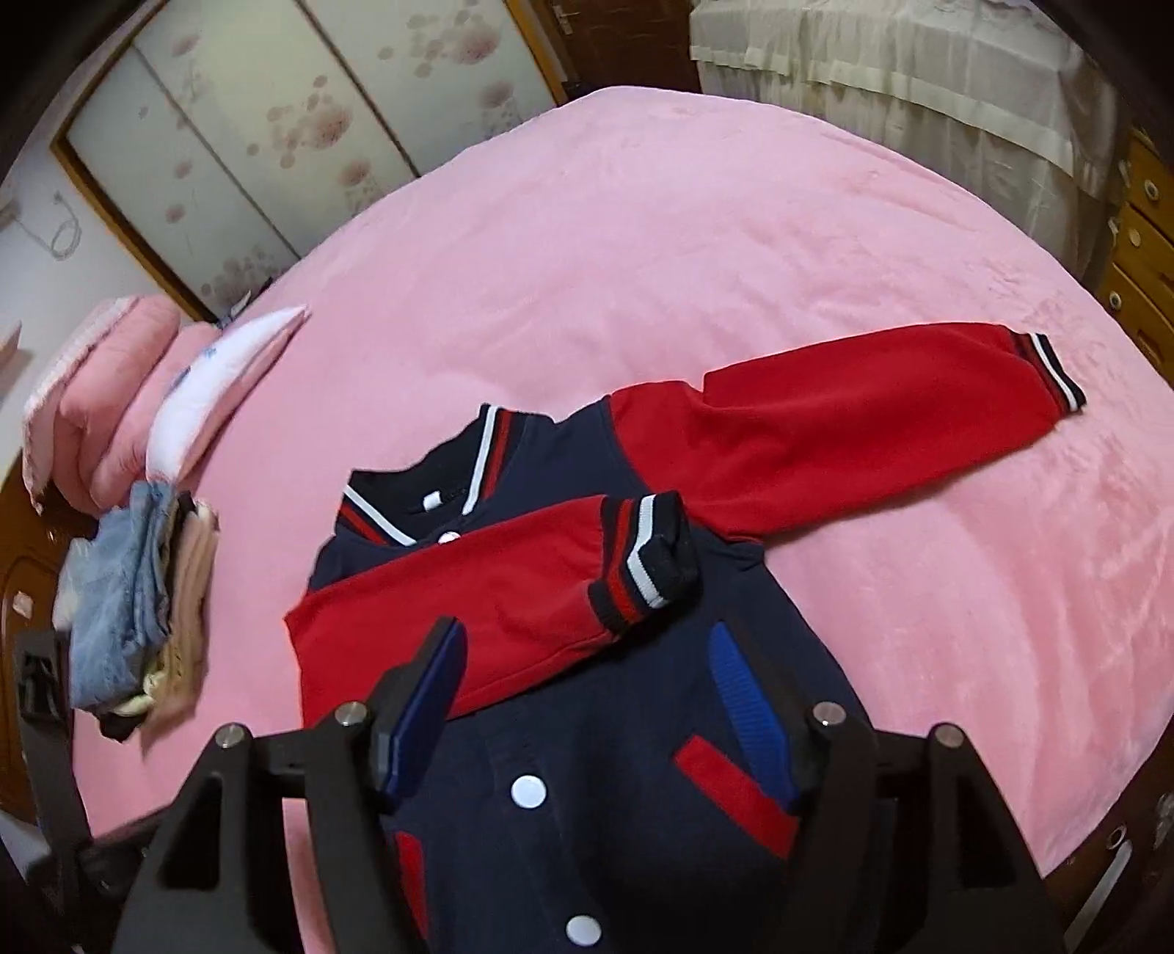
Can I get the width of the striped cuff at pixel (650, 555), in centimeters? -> Just about 4.5 centimeters.
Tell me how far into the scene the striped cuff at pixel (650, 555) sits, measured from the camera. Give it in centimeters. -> Roughly 20.2 centimeters from the viewpoint.
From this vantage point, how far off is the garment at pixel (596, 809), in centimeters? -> I'd say 16.8 centimeters.
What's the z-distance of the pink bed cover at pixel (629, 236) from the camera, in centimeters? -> 38.3 centimeters from the camera.
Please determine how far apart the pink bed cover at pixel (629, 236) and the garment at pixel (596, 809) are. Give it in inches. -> Close to 17.9 inches.
